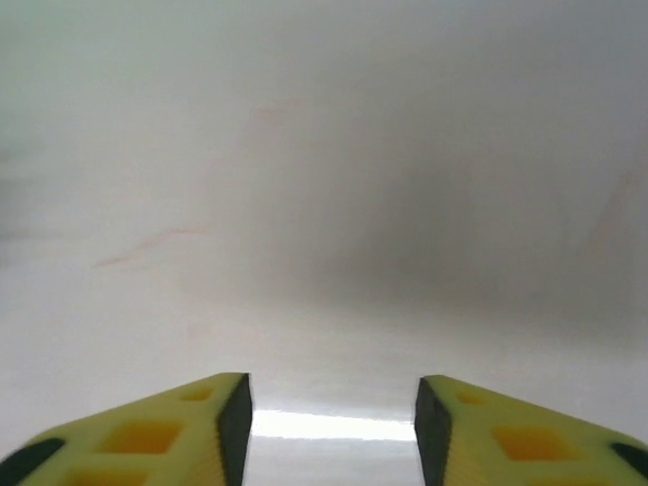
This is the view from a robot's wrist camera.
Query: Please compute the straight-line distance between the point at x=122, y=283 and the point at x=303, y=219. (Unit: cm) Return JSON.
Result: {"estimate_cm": 7.1}
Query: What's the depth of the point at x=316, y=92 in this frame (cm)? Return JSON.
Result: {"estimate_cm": 13.5}
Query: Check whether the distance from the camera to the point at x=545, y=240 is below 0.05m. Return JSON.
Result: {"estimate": false}
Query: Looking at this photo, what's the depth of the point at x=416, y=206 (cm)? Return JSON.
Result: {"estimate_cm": 13.2}
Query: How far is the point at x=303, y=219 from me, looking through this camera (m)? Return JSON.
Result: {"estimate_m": 0.140}
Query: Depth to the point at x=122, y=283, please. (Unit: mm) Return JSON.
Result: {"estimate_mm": 157}
